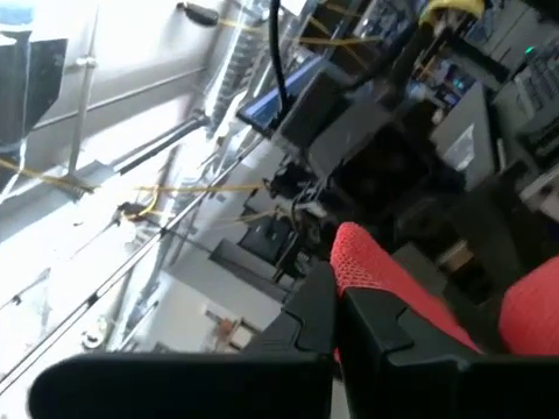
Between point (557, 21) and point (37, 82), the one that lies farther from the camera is point (37, 82).
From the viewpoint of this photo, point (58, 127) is 3.0m away.
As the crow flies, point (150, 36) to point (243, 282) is 3.6m.
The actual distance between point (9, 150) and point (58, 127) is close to 1.1m.
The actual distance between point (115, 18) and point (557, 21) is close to 3.2m.
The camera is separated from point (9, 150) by 2.1m.
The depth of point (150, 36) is 3.3m.
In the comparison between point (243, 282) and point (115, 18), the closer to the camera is point (115, 18).
